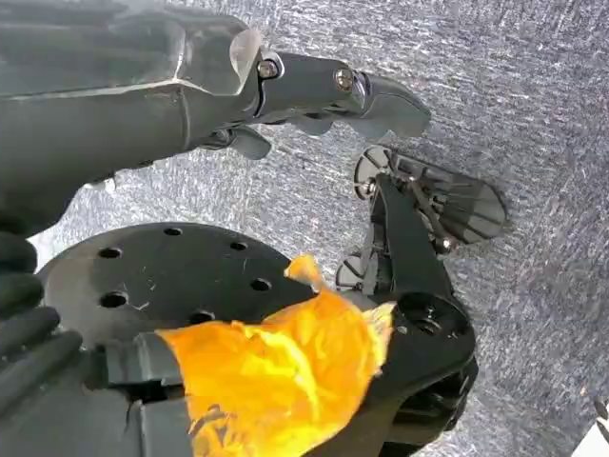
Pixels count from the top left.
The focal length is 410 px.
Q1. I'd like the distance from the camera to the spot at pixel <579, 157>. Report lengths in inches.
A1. 19.4 inches.

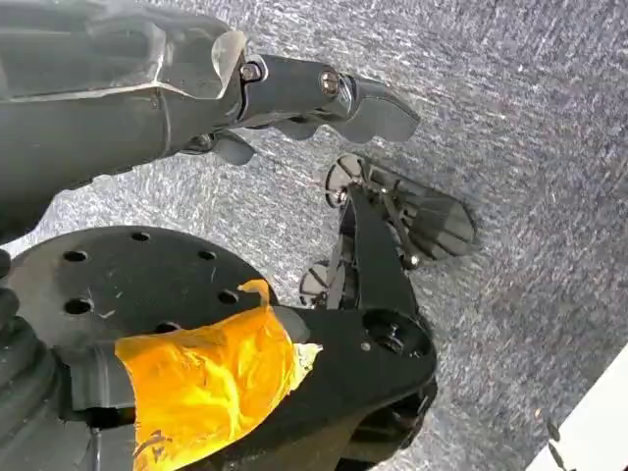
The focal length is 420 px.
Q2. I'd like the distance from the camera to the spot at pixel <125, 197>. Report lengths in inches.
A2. 36.1 inches.

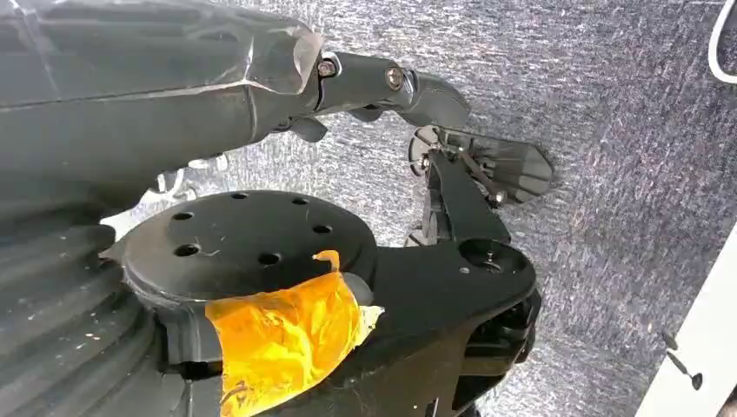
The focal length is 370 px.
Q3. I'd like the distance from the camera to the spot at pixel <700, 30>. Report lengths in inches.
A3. 17.0 inches.

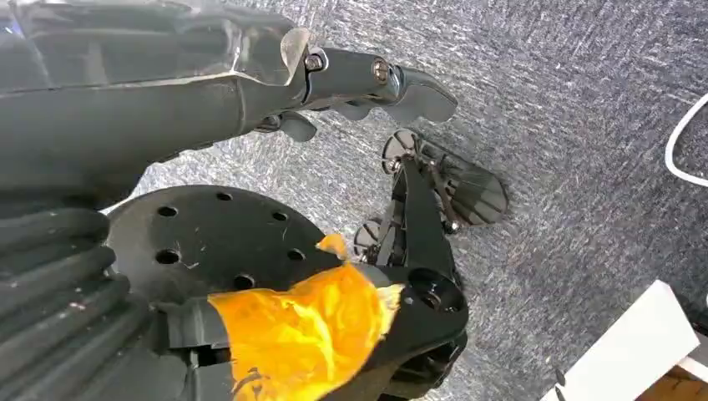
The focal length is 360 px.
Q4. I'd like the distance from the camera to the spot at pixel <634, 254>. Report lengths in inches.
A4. 19.9 inches.

